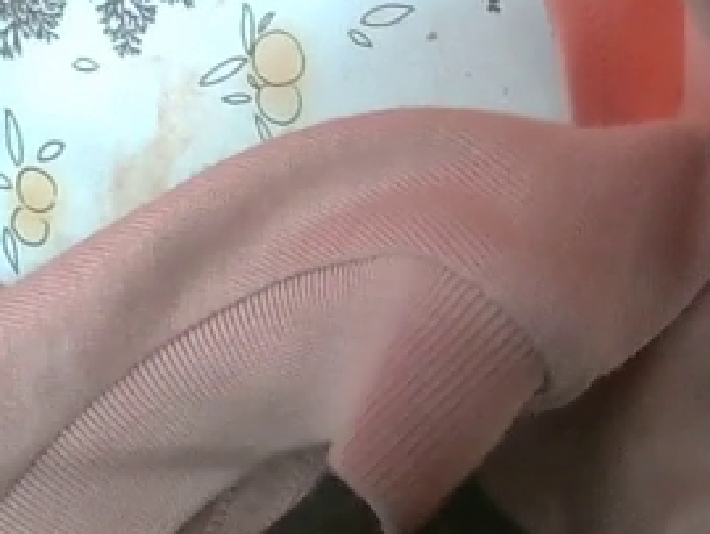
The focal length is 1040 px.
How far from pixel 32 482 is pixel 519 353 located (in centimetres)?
6.5

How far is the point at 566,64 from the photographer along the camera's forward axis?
0.439 ft

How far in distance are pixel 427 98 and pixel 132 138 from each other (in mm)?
60

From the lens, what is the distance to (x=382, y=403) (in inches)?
4.05

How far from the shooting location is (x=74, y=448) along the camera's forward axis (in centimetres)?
12.8

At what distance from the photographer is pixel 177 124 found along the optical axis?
0.197 m

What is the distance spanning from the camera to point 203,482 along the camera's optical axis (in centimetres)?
13.0

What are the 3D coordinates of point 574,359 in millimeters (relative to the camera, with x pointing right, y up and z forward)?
(23, -9, 105)

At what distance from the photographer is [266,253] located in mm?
119

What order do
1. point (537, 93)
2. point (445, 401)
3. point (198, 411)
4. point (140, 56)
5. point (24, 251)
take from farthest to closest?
point (24, 251) → point (140, 56) → point (537, 93) → point (198, 411) → point (445, 401)

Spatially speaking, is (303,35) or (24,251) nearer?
(303,35)

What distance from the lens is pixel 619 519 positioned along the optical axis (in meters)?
0.122

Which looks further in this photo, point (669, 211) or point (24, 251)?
point (24, 251)

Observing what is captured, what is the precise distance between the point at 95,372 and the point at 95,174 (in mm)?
89

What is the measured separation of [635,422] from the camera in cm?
12.1

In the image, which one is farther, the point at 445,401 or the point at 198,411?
the point at 198,411

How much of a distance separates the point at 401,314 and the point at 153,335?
0.034 m

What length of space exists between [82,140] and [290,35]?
5.0 centimetres

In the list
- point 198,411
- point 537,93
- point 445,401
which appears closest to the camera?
point 445,401

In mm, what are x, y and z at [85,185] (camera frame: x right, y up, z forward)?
(-53, 16, 208)

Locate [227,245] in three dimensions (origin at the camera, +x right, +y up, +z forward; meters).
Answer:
(-0.015, 0.002, 0.122)

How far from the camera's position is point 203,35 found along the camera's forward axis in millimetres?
191

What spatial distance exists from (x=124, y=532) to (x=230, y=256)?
0.039 metres
